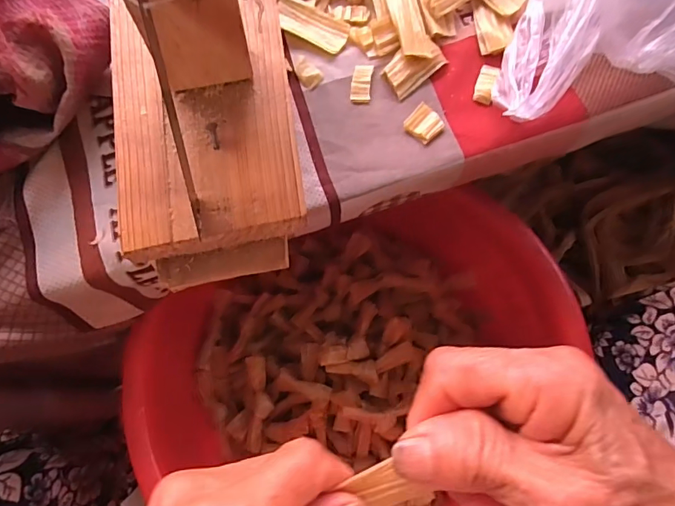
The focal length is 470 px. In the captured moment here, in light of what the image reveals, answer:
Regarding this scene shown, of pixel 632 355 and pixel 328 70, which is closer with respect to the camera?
pixel 328 70

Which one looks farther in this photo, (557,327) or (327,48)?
(557,327)

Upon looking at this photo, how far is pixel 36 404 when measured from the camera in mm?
346

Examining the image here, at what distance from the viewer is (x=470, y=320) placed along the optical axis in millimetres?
445

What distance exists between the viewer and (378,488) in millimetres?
173

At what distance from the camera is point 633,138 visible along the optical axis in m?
0.628

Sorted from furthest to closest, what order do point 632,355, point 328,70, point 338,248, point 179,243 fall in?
point 338,248
point 632,355
point 328,70
point 179,243

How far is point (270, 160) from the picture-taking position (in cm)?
22.5

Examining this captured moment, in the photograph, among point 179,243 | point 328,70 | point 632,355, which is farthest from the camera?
point 632,355

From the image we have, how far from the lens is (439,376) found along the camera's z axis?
165mm

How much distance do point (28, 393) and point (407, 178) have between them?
31.4 centimetres

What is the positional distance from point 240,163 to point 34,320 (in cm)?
14.9

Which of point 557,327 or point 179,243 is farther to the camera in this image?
point 557,327

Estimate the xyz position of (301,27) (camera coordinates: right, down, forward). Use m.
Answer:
(-0.022, -0.139, 0.288)

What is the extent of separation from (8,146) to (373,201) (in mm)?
203

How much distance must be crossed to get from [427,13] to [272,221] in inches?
6.65

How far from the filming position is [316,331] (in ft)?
1.390

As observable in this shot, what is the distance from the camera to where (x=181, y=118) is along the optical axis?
0.228 metres

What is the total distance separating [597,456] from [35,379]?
0.365 meters

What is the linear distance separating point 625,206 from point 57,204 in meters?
0.626

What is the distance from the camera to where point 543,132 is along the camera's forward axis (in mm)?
278

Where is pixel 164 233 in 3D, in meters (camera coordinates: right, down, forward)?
(-0.080, -0.009, 0.214)

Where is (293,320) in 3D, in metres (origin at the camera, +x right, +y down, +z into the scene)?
(-0.041, 0.063, 0.434)
